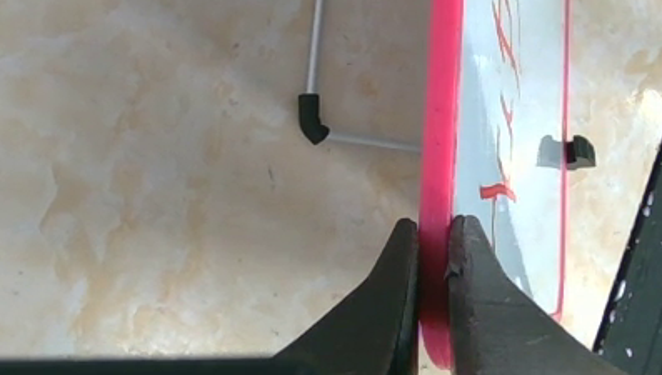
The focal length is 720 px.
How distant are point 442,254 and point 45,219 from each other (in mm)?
244

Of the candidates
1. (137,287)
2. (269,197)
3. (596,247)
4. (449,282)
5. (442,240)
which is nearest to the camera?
(449,282)

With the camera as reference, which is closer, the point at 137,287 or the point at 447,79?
the point at 447,79

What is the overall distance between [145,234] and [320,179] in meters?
0.088

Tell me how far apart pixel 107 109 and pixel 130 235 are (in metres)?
0.057

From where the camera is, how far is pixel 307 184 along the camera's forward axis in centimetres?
36.9

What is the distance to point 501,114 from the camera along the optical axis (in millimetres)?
200

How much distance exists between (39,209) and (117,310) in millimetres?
54

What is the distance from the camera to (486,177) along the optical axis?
0.586 feet

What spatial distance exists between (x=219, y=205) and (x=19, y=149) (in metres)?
0.086

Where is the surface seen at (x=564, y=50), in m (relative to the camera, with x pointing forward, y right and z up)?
(0.438, 0.148, 0.087)

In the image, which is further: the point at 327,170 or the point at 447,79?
the point at 327,170

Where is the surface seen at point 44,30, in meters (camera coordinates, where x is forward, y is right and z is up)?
(0.326, -0.121, 0.068)

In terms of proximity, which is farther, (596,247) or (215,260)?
(596,247)

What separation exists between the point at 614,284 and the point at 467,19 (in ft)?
1.147

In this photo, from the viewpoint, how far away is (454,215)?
14.0 centimetres

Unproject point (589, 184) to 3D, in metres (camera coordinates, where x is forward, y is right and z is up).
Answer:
(0.444, 0.166, 0.002)

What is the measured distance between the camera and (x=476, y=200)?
165 millimetres

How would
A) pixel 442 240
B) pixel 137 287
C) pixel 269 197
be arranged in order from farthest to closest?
pixel 269 197 > pixel 137 287 > pixel 442 240

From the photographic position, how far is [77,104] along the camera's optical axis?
0.329 meters

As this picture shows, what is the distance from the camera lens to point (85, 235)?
32.7 cm

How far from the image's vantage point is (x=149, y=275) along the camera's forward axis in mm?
336

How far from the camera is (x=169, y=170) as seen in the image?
34.2cm
